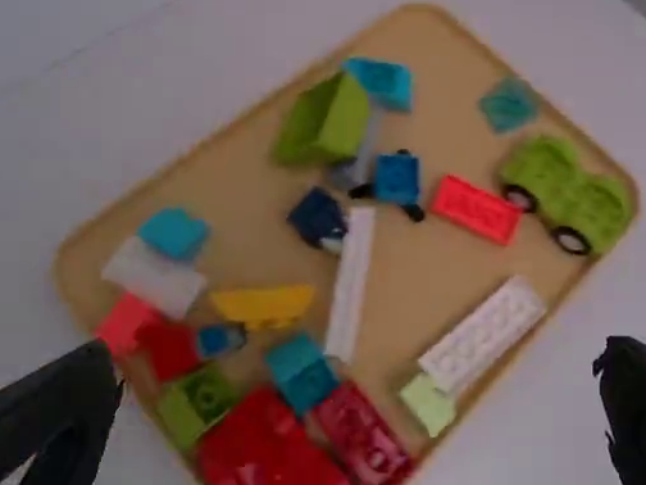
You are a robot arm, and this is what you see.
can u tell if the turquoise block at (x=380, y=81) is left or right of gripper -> Right
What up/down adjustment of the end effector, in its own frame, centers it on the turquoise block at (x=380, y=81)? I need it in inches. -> Down by 1.2 inches
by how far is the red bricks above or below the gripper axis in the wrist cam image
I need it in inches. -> Down by 7.5 inches
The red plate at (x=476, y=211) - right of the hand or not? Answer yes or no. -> Yes
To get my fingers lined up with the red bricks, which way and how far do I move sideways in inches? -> Left by 2.2 inches
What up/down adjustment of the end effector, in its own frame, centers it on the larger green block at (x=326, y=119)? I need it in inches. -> Down by 1.7 inches
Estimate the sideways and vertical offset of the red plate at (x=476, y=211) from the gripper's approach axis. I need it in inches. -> Right by 3.5 inches, down by 4.4 inches
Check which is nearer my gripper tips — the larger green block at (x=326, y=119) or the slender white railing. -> The slender white railing
